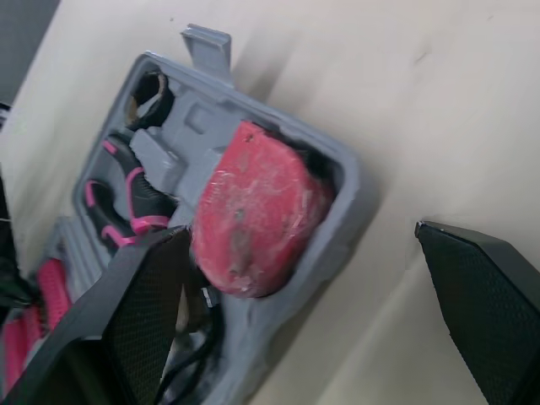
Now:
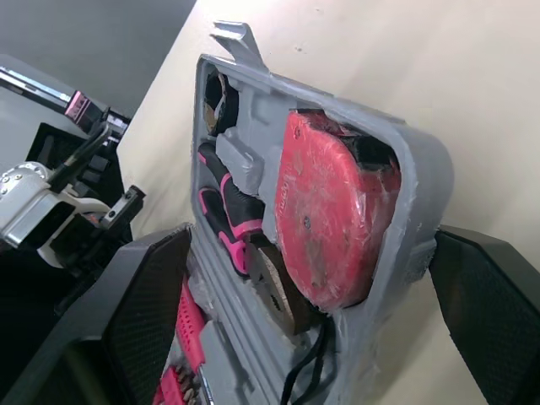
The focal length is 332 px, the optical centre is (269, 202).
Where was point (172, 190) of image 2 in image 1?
[57, 188]
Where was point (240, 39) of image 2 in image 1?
moved
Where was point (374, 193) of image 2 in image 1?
moved
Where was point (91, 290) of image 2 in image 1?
on the gripper
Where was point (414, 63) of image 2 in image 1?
[269, 29]
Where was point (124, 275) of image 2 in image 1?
on the gripper
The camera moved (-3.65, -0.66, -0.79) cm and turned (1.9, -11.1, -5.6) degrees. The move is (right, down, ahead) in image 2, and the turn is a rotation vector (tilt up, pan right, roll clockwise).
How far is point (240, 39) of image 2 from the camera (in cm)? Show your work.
Same point in image 1: it moved, so can't triangulate
Depth by eye ≈ 11.9 cm
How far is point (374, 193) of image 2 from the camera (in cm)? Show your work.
Same point in image 1: it moved, so can't triangulate
Depth by eye ≈ 8.5 cm
